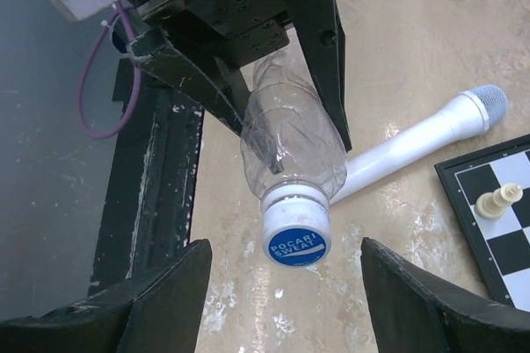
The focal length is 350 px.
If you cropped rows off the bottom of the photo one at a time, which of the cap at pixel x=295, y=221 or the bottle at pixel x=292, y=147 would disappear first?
the cap
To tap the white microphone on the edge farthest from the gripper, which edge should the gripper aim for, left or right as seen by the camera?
right
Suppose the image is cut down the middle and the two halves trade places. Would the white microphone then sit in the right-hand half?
no
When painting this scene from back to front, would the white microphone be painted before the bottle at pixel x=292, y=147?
yes
